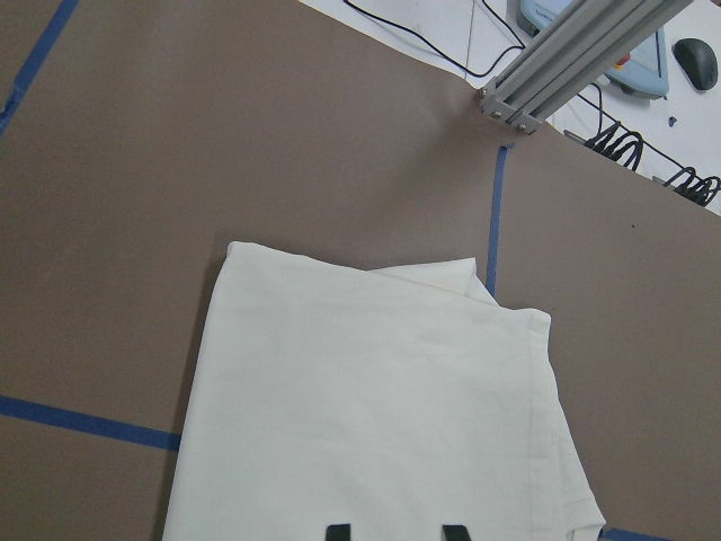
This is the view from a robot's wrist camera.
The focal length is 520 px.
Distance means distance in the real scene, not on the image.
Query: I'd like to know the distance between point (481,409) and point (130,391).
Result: I get 26.7 cm.
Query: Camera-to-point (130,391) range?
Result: 32.8 cm or so.
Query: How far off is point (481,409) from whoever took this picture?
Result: Looks like 43.1 cm.
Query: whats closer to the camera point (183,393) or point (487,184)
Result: Point (183,393), it seems.
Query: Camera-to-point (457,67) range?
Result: It's about 71.8 cm away.
